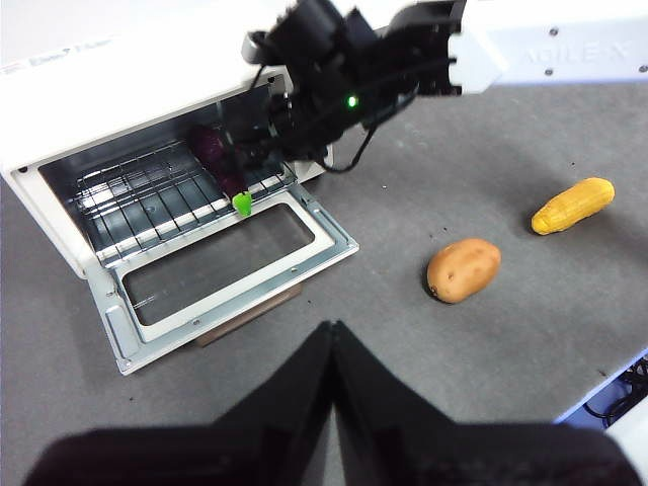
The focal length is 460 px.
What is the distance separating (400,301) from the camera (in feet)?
1.82

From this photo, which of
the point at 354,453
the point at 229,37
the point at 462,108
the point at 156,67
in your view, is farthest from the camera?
the point at 462,108

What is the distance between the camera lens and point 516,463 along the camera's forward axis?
51 mm

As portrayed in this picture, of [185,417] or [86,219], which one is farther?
[86,219]

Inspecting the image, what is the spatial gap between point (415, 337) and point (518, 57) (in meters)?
0.31

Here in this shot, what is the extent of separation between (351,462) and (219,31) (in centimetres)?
58.5

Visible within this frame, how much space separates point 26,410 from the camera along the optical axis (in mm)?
483

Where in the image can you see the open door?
(228, 278)

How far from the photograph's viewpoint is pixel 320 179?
0.70 meters

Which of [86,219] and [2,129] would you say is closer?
[2,129]

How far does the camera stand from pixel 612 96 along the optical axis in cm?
81.0

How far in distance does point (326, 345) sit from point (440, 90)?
32.1cm

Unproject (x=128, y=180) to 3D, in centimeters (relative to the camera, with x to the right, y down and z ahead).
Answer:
(-28.2, -8.7, 63.9)

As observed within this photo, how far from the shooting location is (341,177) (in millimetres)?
701

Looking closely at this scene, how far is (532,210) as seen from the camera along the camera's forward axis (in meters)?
0.64

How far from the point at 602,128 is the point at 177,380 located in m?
0.74

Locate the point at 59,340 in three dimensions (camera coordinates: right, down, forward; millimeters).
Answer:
(-315, 112, 534)

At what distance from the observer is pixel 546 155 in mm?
716
